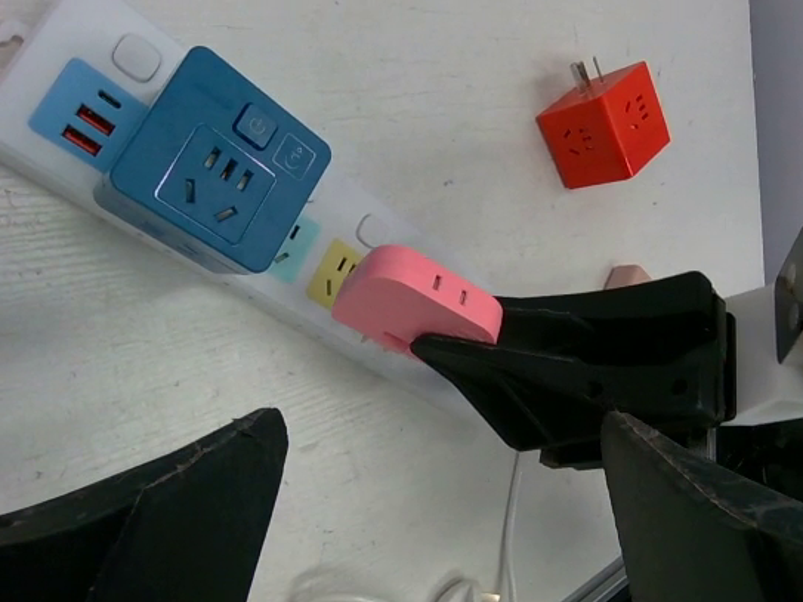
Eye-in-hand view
the pink plug, width
1: 2.3in 2: 4.9in
1
Depth reading at the pink plug?
1: 2.7in 2: 4.9in 3: 16.5in 4: 9.0in
4
Determine the distance from the white power strip located at <99, 31> to the pink plug located at <400, 295>.
1: 13.0in 2: 27.3in 3: 6.2in
3
distance camera the white power strip
1: 8.9in 2: 4.7in
1
